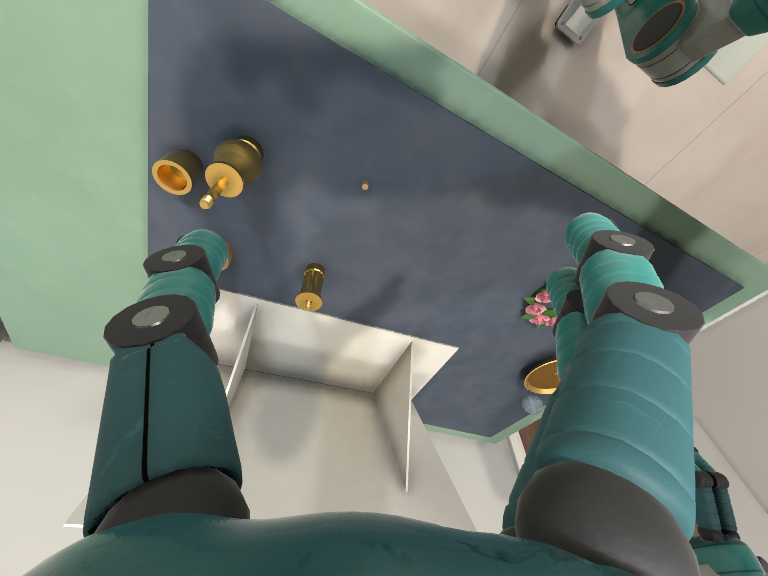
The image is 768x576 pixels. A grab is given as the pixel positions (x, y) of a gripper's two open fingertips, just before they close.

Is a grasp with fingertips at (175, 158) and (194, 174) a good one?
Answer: No

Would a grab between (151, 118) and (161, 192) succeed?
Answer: No

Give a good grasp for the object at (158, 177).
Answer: [[158, 142], [209, 188]]

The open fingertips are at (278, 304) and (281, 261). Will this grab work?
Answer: No

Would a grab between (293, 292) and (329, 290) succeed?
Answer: Yes

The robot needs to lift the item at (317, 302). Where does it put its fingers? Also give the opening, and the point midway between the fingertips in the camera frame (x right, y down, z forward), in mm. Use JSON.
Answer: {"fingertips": [[289, 286], [332, 295]], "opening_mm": 53, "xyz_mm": [-91, 4, 394]}

